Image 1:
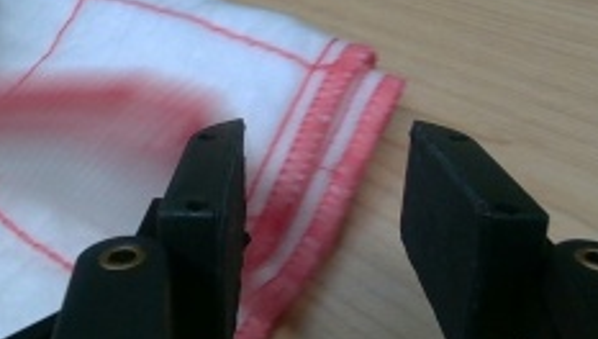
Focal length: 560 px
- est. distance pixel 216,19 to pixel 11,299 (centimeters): 9.7
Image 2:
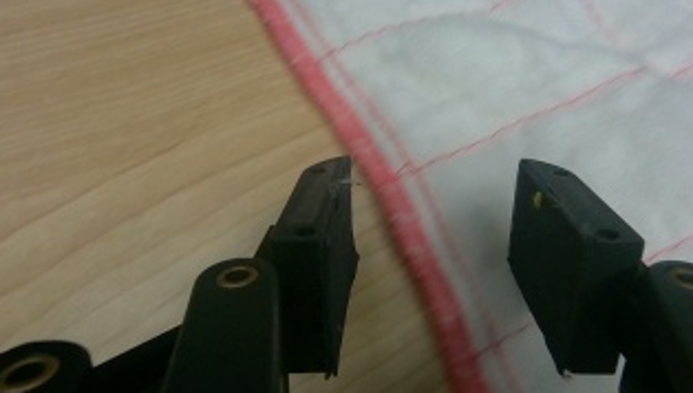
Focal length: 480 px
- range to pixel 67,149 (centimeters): 13.4
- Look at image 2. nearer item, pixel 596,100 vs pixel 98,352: pixel 98,352
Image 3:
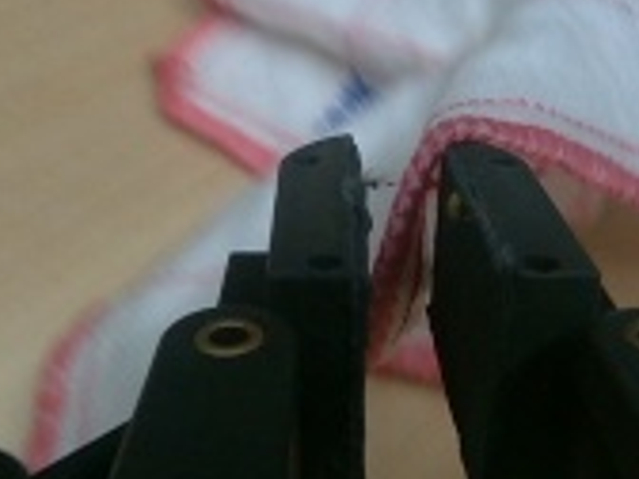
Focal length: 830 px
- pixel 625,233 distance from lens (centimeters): 18.4
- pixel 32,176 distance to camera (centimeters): 19.3
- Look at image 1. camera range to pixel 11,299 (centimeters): 14.6
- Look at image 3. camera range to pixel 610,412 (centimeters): 6.8
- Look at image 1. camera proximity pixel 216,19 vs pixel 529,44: pixel 216,19
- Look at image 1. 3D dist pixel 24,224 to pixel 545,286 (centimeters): 13.8
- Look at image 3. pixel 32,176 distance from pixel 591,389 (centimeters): 15.3
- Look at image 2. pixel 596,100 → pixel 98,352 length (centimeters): 14.1
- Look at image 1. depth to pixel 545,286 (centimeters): 7.3
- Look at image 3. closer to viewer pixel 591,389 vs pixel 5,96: pixel 591,389
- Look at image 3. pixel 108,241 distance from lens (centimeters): 18.3
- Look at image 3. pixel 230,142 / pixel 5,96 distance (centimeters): 5.9
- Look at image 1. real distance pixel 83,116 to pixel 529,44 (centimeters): 14.9
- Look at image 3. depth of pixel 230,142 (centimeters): 19.7
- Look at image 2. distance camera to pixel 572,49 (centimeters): 14.2
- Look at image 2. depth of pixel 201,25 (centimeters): 15.5
